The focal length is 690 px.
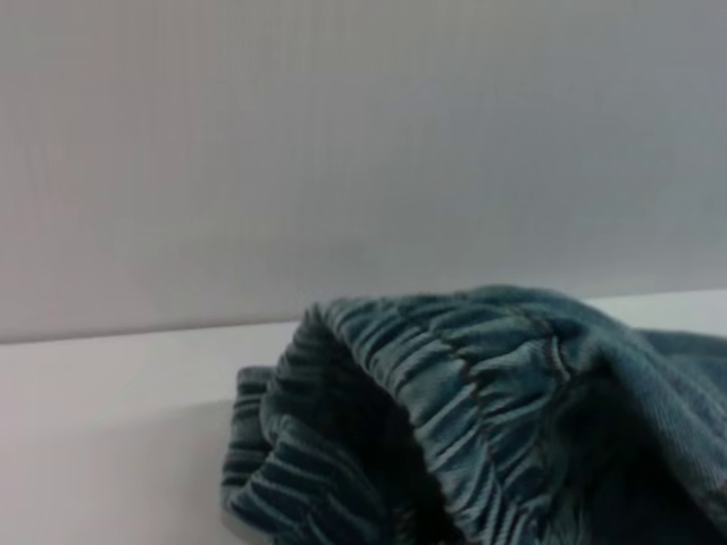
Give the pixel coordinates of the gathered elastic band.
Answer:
(454, 387)

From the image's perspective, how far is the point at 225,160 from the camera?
26.0cm

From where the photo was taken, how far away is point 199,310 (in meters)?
0.308

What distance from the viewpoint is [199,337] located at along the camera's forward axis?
1.000 ft

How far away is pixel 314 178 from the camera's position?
0.901ft

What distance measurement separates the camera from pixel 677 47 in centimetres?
26.9

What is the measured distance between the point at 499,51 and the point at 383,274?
111 mm

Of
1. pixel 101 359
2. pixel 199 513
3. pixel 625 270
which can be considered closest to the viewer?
pixel 199 513

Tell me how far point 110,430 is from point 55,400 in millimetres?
28

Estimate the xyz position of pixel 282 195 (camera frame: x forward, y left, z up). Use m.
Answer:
(0.277, 0.029, 0.032)

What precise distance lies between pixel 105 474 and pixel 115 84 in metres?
0.136

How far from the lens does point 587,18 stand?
25.3 cm

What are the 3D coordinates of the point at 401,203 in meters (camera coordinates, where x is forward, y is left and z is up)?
(0.293, -0.019, 0.031)

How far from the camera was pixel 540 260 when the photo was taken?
1.101ft

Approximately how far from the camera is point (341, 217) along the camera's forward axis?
0.291 meters

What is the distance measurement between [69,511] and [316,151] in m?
0.155

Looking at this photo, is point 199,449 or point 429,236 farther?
point 429,236

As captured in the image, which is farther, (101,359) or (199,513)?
(101,359)
